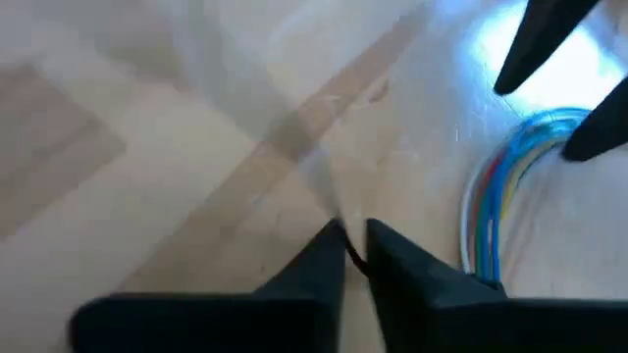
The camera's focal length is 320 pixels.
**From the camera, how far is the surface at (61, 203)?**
Maybe 9.5 centimetres.

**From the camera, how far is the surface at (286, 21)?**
Maybe 15.2 centimetres.

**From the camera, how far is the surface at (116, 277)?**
Maybe 9.3 centimetres.

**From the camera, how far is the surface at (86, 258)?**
Maybe 9.2 centimetres.

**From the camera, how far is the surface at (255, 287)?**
Maybe 10.7 centimetres.

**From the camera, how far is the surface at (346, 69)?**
Maybe 15.6 centimetres.

